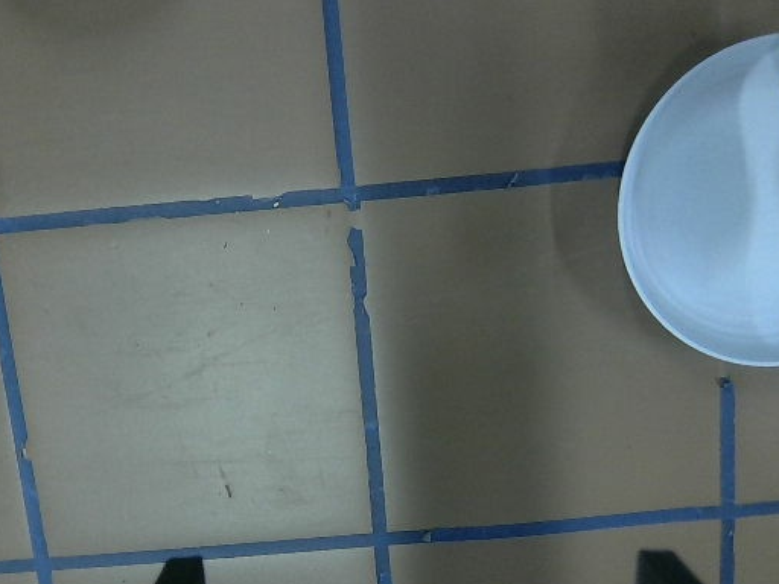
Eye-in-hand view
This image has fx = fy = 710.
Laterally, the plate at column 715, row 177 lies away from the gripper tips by 210 millimeters right.
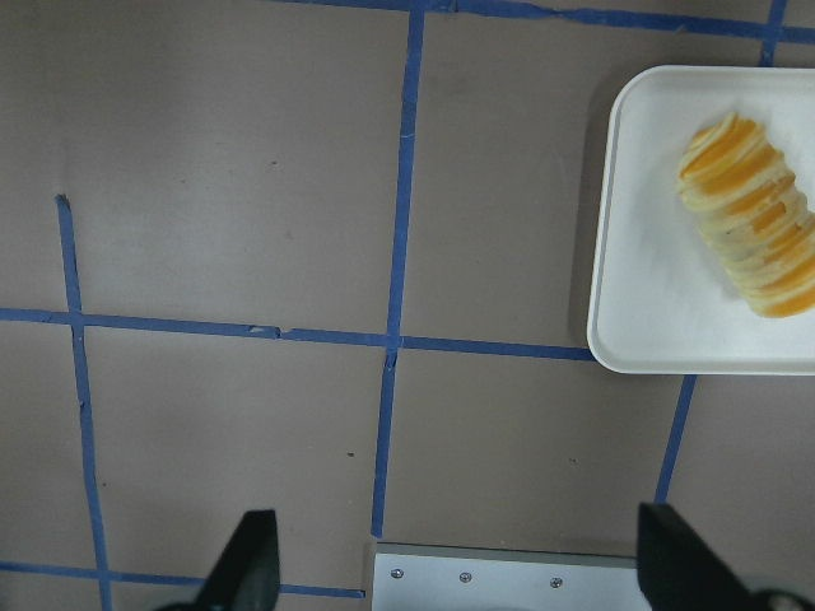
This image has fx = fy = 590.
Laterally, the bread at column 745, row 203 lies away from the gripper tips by 206 millimeters right.
